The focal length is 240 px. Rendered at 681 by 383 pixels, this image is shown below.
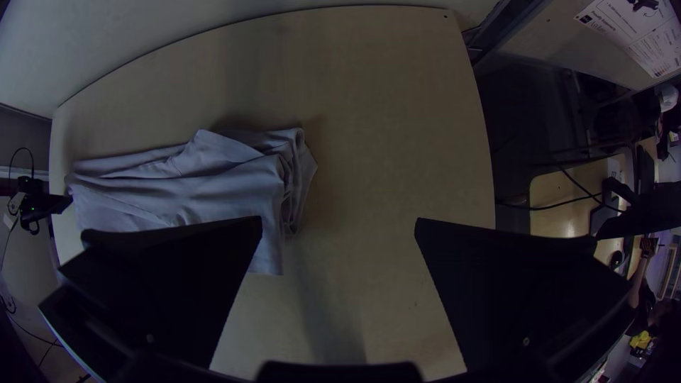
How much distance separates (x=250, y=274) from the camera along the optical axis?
1.069ft

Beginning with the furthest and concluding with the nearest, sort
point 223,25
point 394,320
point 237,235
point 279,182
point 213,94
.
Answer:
point 223,25 → point 213,94 → point 394,320 → point 279,182 → point 237,235

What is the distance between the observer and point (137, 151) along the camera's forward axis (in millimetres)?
341

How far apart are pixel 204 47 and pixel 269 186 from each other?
0.290 metres

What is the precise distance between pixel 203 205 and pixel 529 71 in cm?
190.8

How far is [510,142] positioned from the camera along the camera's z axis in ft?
3.896

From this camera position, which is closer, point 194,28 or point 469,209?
point 469,209

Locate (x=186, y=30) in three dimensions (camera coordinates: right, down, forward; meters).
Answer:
(-0.300, -0.259, 0.360)

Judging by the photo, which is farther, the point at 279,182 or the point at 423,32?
the point at 423,32

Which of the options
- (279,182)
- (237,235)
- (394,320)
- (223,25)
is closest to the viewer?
(237,235)

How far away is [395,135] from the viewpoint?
34.4cm

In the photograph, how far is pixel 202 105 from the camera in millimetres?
347

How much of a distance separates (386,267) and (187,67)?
47.4 centimetres

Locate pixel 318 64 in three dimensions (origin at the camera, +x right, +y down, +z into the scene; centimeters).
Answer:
(-3.1, -14.9, 35.2)

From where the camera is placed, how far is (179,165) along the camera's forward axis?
1.046 feet

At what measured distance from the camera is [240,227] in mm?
86

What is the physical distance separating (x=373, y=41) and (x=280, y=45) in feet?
0.492

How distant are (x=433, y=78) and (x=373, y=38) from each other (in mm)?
116

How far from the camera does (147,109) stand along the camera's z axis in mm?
347

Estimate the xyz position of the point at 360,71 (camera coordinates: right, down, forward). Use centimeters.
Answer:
(3.2, -13.6, 35.1)

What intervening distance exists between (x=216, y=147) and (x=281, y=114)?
4.21 inches

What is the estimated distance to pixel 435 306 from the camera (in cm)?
32.2
